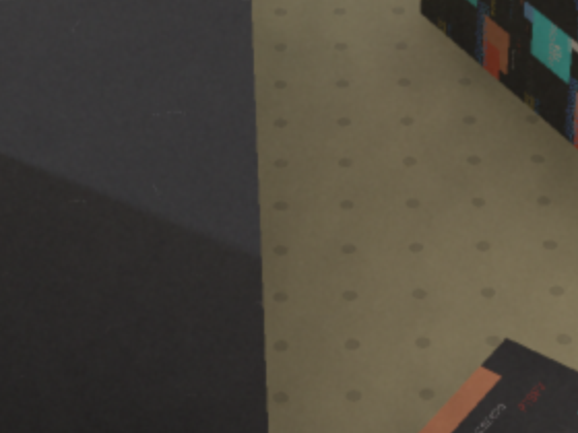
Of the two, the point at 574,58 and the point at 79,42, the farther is the point at 574,58.
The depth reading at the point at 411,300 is 76.5 cm.
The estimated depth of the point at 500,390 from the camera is 71.5 cm.
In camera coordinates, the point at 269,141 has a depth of 83.5 cm.
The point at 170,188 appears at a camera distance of 57.9 cm.
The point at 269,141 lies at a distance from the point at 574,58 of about 12.5 cm.
